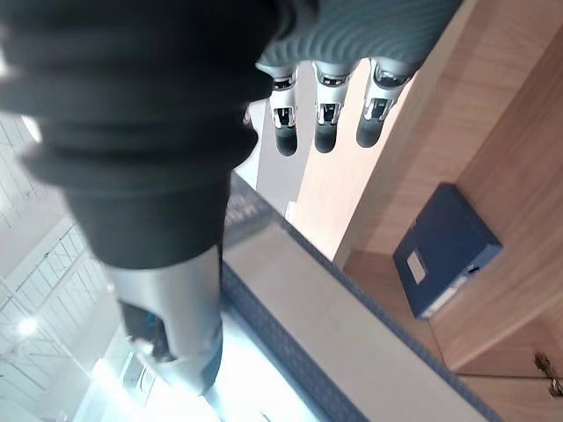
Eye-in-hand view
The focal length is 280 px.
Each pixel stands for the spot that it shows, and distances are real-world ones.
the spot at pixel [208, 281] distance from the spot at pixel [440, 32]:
3.9in
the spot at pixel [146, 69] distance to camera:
1.8in
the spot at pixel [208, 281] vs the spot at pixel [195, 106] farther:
the spot at pixel [208, 281]
